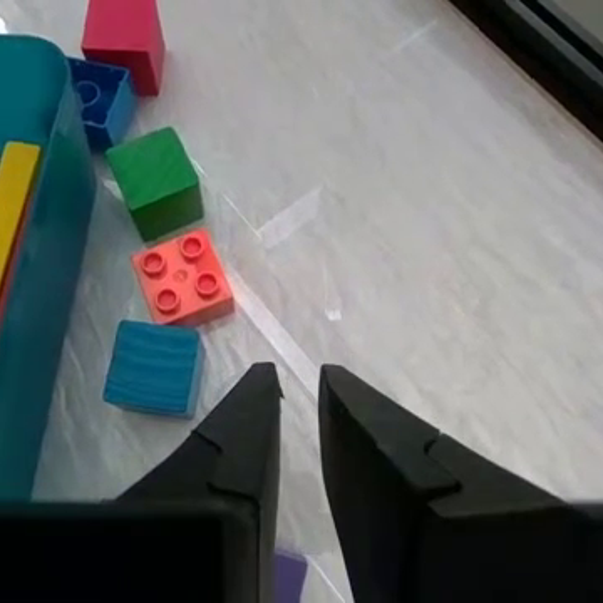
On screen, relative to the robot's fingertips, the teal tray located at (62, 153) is higher.
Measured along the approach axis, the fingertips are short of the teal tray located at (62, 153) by 102 millimeters.
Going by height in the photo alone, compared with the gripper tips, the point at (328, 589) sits lower.
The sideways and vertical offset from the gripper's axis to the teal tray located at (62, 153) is 73 millimeters to the left and 37 millimeters up.
